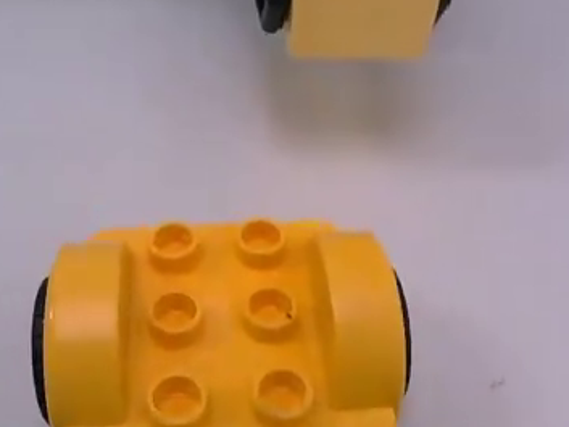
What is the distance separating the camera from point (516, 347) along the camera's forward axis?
0.431 feet

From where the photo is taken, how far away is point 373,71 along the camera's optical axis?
20.1 centimetres

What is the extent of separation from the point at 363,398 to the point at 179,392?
28mm

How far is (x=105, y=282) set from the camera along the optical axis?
9.6 centimetres

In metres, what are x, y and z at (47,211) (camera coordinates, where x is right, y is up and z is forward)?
(-0.057, 0.000, 0.150)

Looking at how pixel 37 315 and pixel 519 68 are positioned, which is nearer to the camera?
pixel 37 315

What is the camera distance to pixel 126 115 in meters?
0.178

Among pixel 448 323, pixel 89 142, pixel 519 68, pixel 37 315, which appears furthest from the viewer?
pixel 519 68

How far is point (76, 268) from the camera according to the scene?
0.097 meters

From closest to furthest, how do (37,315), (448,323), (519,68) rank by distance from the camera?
(37,315)
(448,323)
(519,68)

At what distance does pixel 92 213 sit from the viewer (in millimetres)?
150

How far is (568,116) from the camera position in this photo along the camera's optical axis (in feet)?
0.626

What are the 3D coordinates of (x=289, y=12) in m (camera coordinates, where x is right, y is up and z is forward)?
(0.001, 0.044, 0.142)

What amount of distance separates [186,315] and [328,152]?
0.080 meters

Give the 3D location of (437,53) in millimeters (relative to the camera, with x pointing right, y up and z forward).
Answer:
(49, 52, 211)

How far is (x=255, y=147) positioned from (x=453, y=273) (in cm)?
6.2

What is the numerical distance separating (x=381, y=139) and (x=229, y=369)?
9.7 cm

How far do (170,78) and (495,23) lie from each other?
4.57 inches

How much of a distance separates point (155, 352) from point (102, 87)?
0.363ft

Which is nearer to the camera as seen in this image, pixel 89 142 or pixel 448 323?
pixel 448 323

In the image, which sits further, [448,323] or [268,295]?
[448,323]

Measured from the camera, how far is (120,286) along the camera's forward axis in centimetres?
9.6

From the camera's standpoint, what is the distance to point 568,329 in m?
0.136
